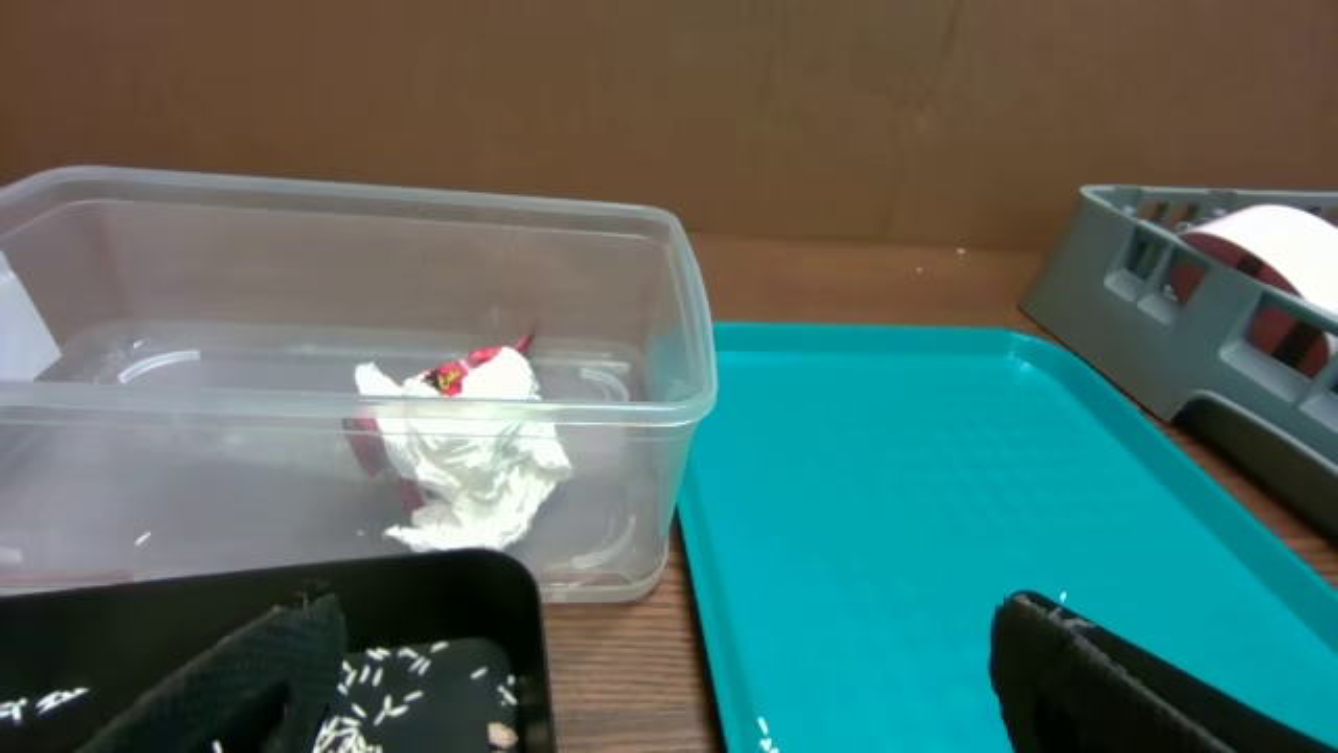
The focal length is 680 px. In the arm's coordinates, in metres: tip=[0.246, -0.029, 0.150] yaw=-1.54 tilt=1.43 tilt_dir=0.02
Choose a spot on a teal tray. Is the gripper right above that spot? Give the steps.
Teal tray: pixel (931, 471)
Spot straight below the gripper: below the picture
Offset right in the picture ≈ 0.163 m
Offset up in the picture ≈ 0.222 m
Picture right, in the arm's axes = (cos(yaw), sin(yaw)) = (cos(-1.54), sin(-1.54)) = (0.031, -1.000)
Picture up, in the arm's axes = (-sin(yaw), cos(yaw)) = (1.000, 0.031)
Move = offset right · picture right + offset up · picture up = 0.163 · (0.031, -1.000) + 0.222 · (1.000, 0.031) = (0.227, -0.156) m
Goal = tip + move = (0.246, -0.029) + (0.227, -0.156) = (0.473, -0.185) m
Distance to move = √(0.227² + (-0.156)²) = 0.275 m
Lined up (within 0.02 m)? 0.275 ≥ 0.02, so no
